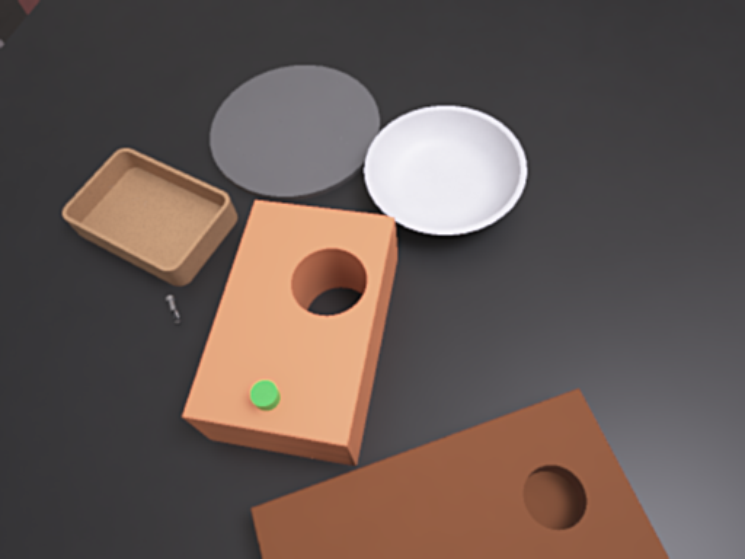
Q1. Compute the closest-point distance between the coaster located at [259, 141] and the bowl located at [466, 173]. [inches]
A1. 0.5

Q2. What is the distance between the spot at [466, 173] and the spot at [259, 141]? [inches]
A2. 4.9

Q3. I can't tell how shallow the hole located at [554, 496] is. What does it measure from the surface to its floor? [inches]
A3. 0.6

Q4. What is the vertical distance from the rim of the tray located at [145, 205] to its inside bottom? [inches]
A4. 0.6

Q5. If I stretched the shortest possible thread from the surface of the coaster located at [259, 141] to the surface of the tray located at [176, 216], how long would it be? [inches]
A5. 0.5

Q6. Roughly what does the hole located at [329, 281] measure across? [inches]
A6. 1.4

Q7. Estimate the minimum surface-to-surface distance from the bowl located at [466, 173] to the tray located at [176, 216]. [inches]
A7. 2.9

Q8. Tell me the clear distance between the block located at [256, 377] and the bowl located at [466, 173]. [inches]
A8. 0.4

